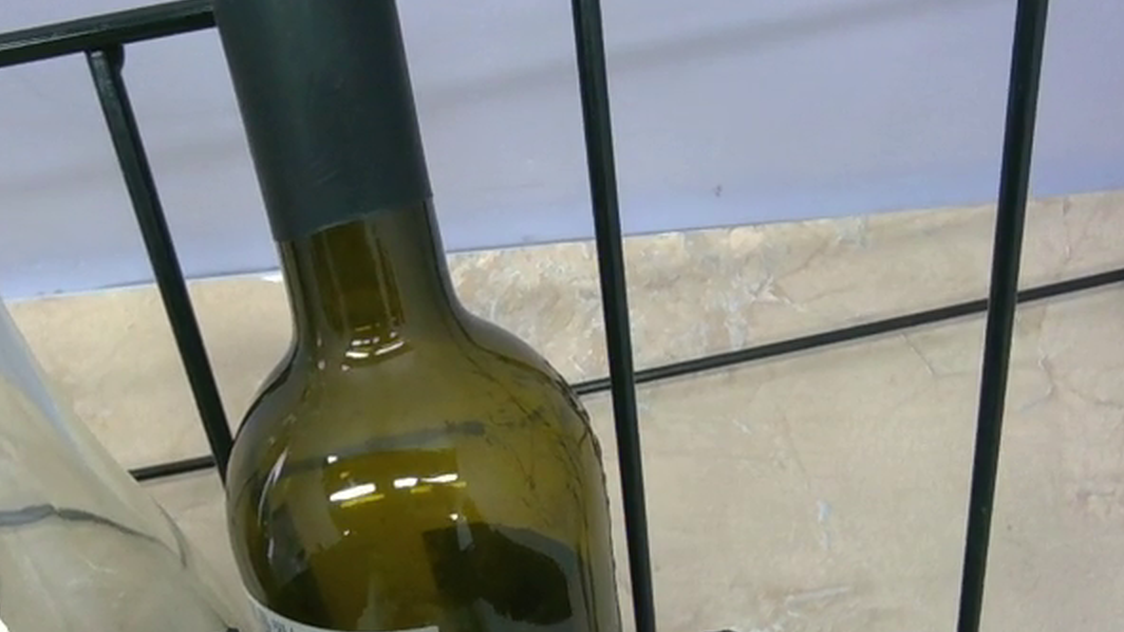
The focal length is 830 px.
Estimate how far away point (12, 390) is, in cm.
14.2
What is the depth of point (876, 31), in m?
0.282
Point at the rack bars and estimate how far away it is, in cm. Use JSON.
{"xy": [614, 357], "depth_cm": 17.0}
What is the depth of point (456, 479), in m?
0.138
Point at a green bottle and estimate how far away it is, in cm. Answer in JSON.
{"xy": [426, 528], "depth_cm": 13.6}
